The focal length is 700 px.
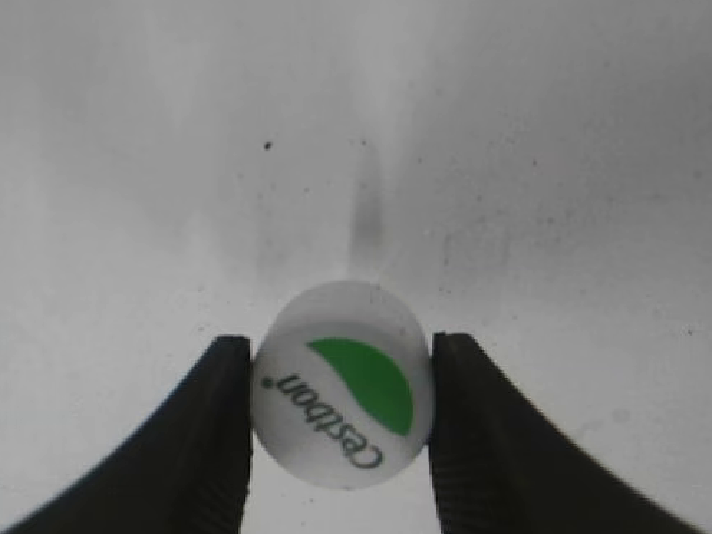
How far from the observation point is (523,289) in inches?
5.81

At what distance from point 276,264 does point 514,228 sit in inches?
1.98

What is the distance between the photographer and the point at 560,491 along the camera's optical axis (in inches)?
2.97

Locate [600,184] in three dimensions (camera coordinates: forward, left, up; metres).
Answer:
(0.139, -0.048, 0.016)

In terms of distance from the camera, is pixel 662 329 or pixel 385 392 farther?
pixel 662 329

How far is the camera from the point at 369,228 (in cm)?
14.6

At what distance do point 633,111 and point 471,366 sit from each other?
64 mm

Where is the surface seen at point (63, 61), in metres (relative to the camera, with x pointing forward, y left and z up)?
(0.137, 0.057, 0.040)

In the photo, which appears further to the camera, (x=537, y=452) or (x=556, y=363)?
(x=556, y=363)

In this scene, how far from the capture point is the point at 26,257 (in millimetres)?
153

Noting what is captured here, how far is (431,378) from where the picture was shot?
0.377 ft

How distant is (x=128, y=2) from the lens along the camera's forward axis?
13.2 centimetres

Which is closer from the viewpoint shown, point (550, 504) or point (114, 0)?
point (550, 504)

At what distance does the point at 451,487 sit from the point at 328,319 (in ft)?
0.10

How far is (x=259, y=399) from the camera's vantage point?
0.12m

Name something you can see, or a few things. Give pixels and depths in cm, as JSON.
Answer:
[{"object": "cap", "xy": [345, 404], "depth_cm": 11.3}]

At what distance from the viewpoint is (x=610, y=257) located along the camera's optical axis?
14.4 centimetres

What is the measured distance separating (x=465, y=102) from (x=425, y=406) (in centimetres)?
5.9
